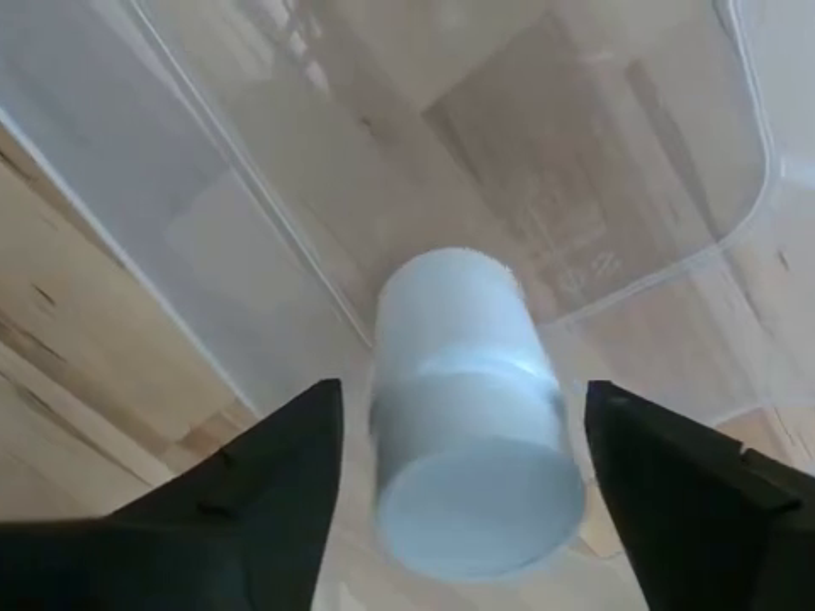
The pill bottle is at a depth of 9cm.
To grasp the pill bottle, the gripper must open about 4cm.
